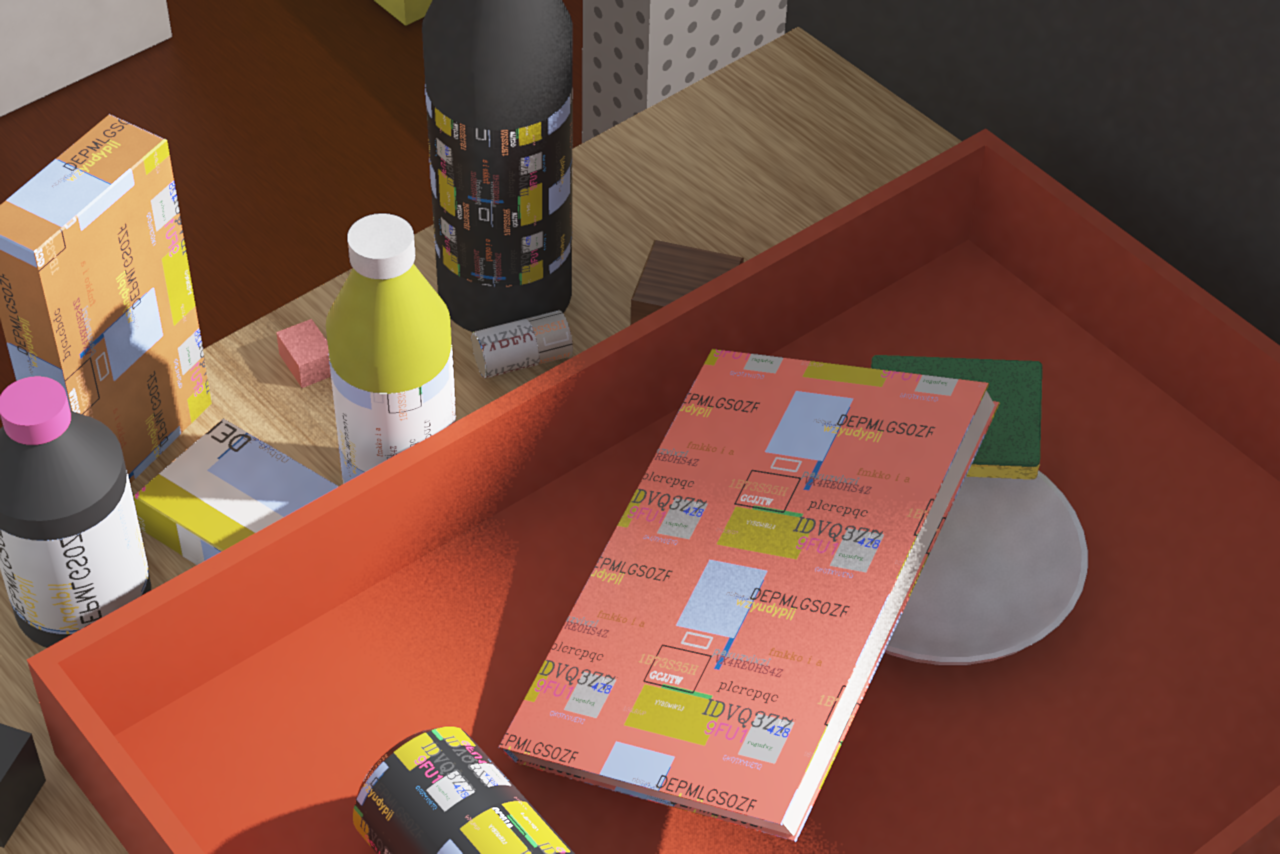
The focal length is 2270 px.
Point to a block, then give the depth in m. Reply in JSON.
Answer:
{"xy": [305, 352], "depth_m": 1.225}

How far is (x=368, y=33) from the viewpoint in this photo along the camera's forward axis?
8.873ft

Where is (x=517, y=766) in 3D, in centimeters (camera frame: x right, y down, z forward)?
(-5.8, 15.9, 106.7)

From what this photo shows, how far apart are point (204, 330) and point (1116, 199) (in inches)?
50.90

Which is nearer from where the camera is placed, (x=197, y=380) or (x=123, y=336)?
(x=123, y=336)

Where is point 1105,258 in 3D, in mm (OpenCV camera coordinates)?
(251, -91, 1227)

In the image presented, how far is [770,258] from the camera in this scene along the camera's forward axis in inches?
47.20

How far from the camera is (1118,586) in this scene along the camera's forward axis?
1148 mm

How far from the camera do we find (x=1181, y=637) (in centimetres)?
112.7

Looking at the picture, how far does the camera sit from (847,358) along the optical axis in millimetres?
1251

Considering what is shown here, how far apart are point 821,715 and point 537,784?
154 millimetres

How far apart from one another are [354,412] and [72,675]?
0.598 feet

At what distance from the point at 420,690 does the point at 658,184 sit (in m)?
0.389

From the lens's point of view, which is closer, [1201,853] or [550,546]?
[1201,853]

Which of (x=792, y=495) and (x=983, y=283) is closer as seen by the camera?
(x=792, y=495)

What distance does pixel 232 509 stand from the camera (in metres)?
1.136

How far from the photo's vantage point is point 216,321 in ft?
7.797

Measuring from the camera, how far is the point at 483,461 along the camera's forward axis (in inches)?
44.64
